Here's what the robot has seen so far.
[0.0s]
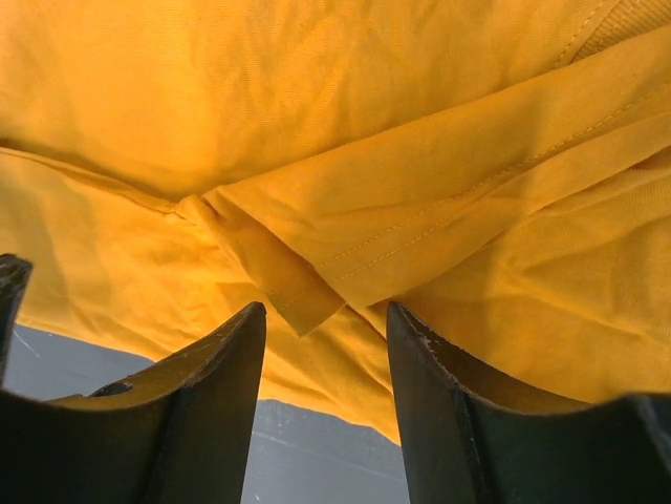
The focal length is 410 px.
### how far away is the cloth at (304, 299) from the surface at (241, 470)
approximately 6.0 cm

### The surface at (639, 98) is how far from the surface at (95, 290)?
approximately 23.7 cm

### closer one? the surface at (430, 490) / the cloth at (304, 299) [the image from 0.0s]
the surface at (430, 490)

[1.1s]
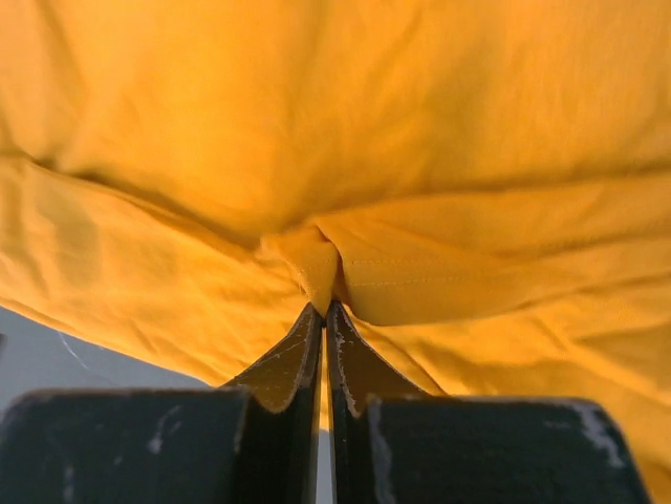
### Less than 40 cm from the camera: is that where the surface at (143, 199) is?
yes

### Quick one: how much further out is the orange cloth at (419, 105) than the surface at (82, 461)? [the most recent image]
approximately 11.2 cm

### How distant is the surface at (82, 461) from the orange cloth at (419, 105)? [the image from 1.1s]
approximately 13.9 cm

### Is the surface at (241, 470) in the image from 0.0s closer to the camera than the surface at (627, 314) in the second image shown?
yes

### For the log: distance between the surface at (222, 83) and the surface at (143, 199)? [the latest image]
approximately 7.5 cm

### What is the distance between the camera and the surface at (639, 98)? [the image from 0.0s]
approximately 10.5 cm

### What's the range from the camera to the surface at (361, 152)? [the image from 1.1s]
approximately 15.5 cm

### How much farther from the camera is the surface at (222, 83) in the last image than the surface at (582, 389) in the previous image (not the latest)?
3.3 cm

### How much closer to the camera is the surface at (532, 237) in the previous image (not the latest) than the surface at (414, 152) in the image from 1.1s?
2.3 cm

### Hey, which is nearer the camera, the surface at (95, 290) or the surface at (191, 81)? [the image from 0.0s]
the surface at (191, 81)

